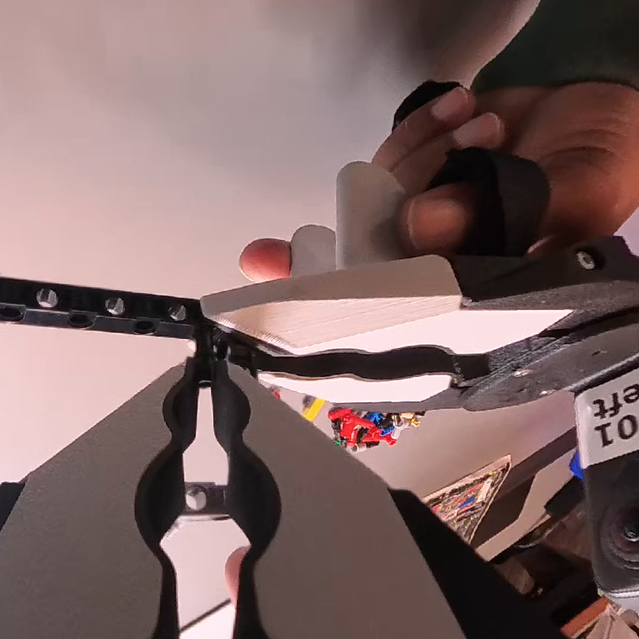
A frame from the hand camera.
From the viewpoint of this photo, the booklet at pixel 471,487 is 58.6 centimetres away.
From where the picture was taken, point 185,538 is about 35.0 centimetres away.
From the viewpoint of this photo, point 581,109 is 23.2 centimetres away.
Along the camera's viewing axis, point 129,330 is 15.1 centimetres out.
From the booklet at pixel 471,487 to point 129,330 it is 50.0 centimetres.
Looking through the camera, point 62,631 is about 6.3 centimetres away.
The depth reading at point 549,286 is 17.1 centimetres.
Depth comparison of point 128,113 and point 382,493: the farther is point 128,113.
